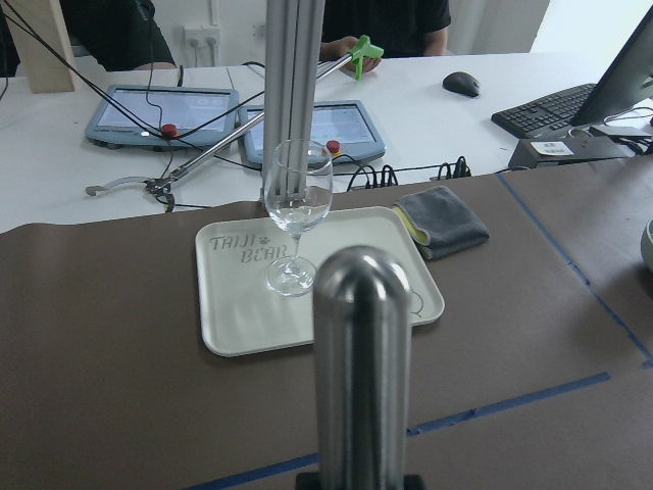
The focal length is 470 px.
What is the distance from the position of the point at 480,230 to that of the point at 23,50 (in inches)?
40.62

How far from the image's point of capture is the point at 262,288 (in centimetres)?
62.2

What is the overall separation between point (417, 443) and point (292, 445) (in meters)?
0.131

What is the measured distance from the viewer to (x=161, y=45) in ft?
4.537

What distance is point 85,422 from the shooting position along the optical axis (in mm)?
478

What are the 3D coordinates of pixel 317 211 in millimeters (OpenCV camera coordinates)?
(-10, -40, 533)

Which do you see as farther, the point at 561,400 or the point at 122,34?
the point at 122,34

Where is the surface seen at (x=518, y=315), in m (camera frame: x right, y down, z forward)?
(0.255, 0.091, 0.632)

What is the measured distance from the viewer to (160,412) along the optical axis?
493 mm

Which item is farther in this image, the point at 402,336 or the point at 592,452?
the point at 592,452

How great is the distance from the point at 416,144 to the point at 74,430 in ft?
2.901

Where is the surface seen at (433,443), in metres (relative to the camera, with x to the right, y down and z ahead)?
(0.111, 0.206, 0.499)

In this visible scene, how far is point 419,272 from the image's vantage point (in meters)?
0.665

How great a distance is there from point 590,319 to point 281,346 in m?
0.419

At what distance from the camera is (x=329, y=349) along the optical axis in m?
0.106

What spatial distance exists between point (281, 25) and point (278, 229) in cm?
28.0

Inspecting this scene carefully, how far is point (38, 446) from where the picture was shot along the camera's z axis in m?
0.457

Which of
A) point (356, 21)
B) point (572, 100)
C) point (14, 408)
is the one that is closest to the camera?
point (14, 408)

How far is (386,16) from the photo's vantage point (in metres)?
1.541

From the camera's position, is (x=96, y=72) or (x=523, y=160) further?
(x=96, y=72)

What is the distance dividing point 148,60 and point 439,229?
1053 mm

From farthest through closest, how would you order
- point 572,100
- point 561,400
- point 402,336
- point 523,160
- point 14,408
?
point 572,100 > point 523,160 > point 561,400 > point 14,408 > point 402,336

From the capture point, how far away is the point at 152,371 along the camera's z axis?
52.6 cm
